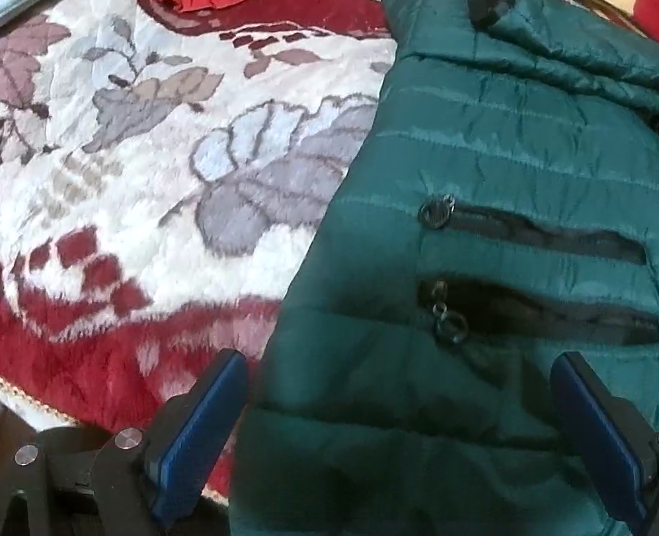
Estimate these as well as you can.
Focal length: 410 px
1. please estimate depth for the spot at pixel 340,208
17.6 cm or so.
2. Which is closest to the camera between the spot at pixel 496,182 and the spot at pixel 542,10?
Should be the spot at pixel 496,182.
3. Is the spot at pixel 548,437 farther from the camera than the spot at pixel 132,38?
Nope
4. Please report the distance between the lens and the spot at pixel 307,94.
Estimated at 27.8 cm.
5. Let me know the depth of the spot at pixel 388,265.
Depth: 16.3 cm.
6. how far the spot at pixel 388,265 from the spot at pixel 132,38
Around 38.7 cm.
7. Checking: how far is the spot at pixel 496,182 from the spot at pixel 307,94?
That's roughly 16.1 cm.
